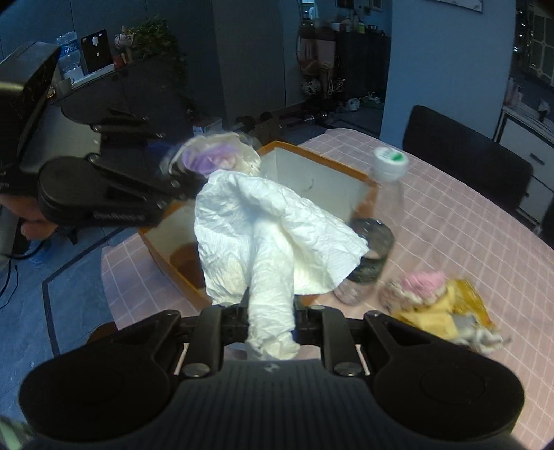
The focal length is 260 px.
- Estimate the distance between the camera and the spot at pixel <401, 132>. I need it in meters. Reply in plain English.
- Depth: 1.8 meters.
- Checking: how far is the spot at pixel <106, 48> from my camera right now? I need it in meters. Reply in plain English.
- Looks like 1.0 meters.
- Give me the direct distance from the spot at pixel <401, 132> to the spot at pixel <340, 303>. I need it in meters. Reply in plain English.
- Best guess: 1.9 meters.
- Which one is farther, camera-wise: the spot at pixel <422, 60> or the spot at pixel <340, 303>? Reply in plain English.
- the spot at pixel <422, 60>
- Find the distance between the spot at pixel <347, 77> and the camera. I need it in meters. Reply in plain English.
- About 2.5 meters from the camera.
